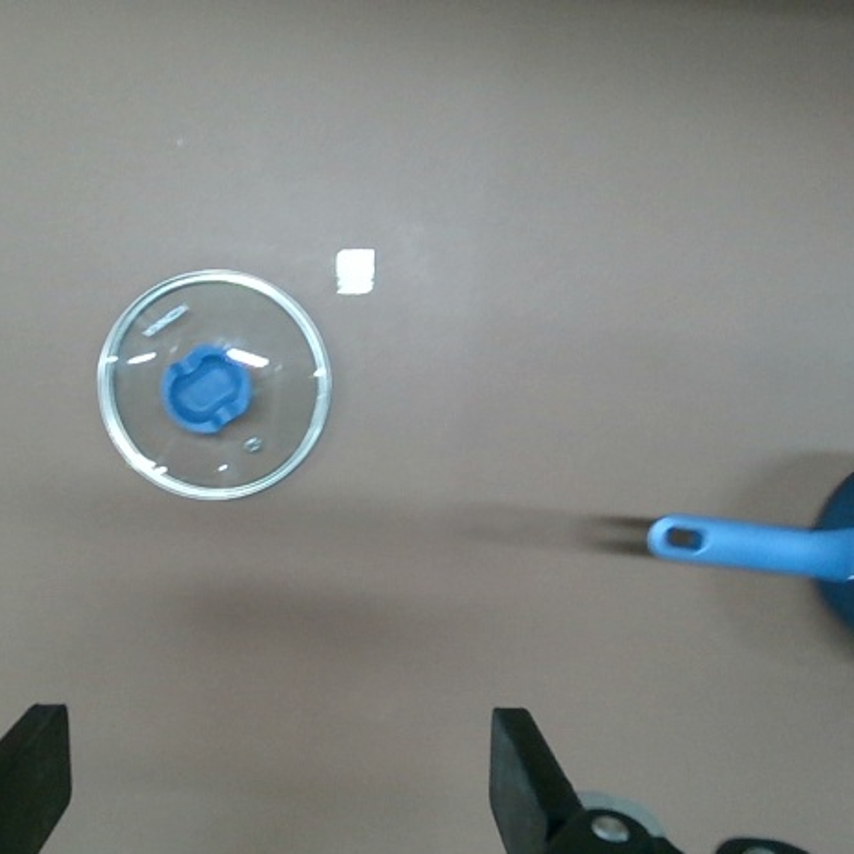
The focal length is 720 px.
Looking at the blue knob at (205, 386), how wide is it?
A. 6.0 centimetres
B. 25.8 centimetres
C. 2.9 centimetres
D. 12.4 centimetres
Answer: A.
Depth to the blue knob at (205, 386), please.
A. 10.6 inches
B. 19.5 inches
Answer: B.
